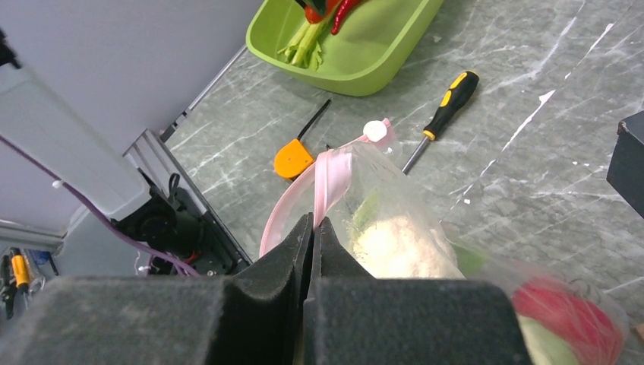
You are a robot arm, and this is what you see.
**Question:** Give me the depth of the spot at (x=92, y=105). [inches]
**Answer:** Estimated at 23.6 inches.

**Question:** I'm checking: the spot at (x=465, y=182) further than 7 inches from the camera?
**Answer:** Yes.

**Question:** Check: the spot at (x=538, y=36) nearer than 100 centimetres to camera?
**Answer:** Yes.

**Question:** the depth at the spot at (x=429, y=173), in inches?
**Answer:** It's 16.8 inches away.

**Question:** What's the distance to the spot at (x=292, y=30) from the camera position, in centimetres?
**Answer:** Maybe 60.5 centimetres.

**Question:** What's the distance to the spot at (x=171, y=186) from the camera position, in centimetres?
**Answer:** It's 57.9 centimetres away.

